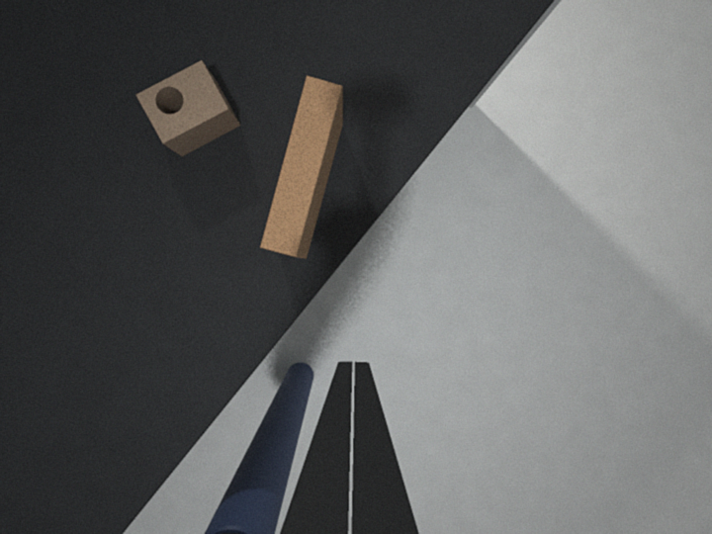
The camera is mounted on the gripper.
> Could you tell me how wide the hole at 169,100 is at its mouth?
approx. 31 mm
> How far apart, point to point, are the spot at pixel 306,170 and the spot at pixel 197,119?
approx. 157 mm
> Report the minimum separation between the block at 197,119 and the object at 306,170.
approx. 88 mm
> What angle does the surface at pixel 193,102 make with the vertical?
approx. 90 deg
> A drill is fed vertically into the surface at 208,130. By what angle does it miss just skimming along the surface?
approx. 0 deg
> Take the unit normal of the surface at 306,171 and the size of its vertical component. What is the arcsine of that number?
approx. 90 deg
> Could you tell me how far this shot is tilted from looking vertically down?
approx. 2 deg
